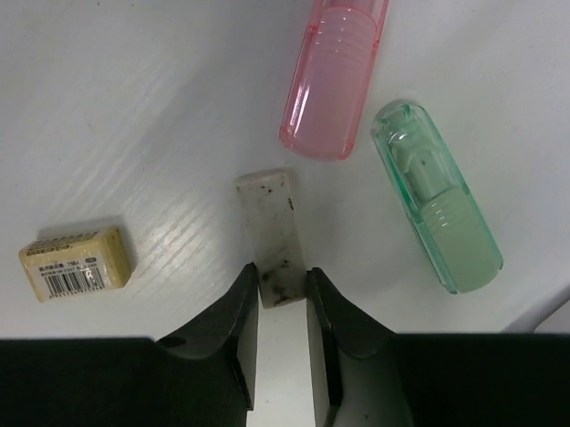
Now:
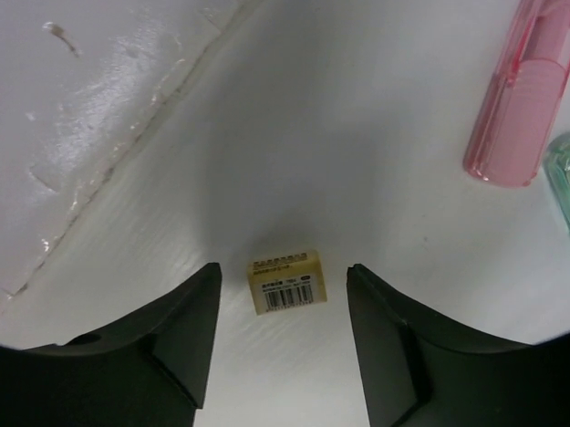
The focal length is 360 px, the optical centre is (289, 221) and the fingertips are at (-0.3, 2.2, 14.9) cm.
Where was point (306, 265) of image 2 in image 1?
[91, 246]
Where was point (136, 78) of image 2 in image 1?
out of view
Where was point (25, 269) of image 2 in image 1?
out of view
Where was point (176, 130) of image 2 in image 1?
out of view
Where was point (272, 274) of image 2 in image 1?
[49, 255]
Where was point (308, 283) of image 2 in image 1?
[94, 266]
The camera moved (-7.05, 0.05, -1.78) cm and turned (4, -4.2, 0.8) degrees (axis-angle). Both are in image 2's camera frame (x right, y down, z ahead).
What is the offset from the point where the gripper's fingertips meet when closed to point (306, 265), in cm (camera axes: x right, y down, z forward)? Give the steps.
In image 1: (91, 246)
Lens distortion: small
Corrected for the turn = (91, 246) rotated by (-4, 4.2, -0.8) degrees = (123, 273)
Parallax in x = 123 - 306 = -183 px
Pixels from centre = 123 - 289 = -166 px
Depth = (focal length * move right - pixels from centre * move ahead) / parallax = (360 * (-7.05) - (-166) * (-1.78)) / (-183) = (-2538 - 295.48) / (-183) = -2833.48 / (-183) = 15.5 cm
Right of the camera = (x - centre x) * depth / focal length = (306 - 289) * 15.5 / 360 = 0.7 cm
Down from the camera = (y - centre y) * depth / focal length = (265 - 221) * 15.5 / 360 = 1.9 cm
From the fingertips = (right, down, depth) - fingertips = (0.7, 1.9, 15.5) - (-0.3, 2.2, 14.9) = (1.0, -0.3, 0.6) cm
Is that point where the fingertips would close? maybe
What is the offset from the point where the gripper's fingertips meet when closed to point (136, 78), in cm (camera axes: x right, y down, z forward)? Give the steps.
In image 1: out of view, so can't triangulate
Estimated depth ~ 13.5 cm
Right of the camera = (x - centre x) * depth / focal length = (136 - 289) * 13.5 / 360 = -5.7 cm
Down from the camera = (y - centre y) * depth / focal length = (78 - 221) * 13.5 / 360 = -5.4 cm
From the fingertips = (right, down, depth) - fingertips = (-5.7, -5.4, 13.5) - (-0.3, 2.2, 14.9) = (-5.4, -7.6, -1.4) cm
Is that point where the fingertips would close? no
